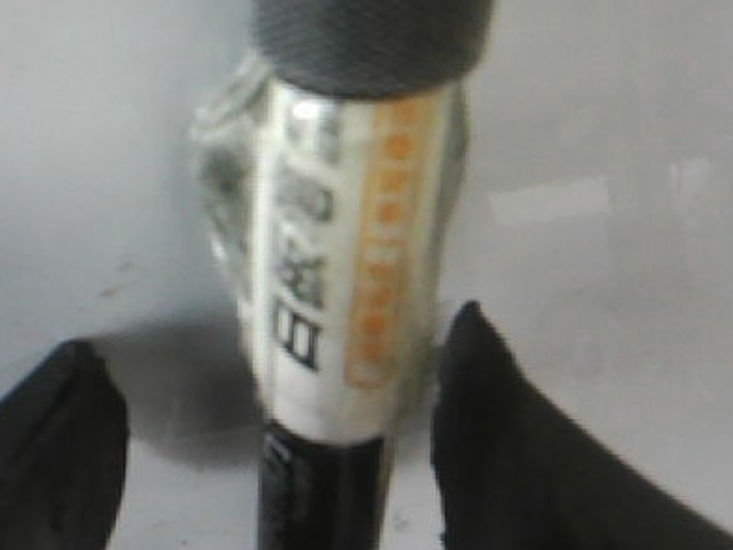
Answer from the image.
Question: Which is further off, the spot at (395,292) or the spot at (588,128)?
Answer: The more distant is the spot at (588,128).

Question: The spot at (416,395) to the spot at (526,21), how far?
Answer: They're about 0.040 m apart.

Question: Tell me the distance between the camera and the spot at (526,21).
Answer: Estimated at 0.095 m.

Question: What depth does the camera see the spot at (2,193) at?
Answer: Somewhere near 0.097 m.

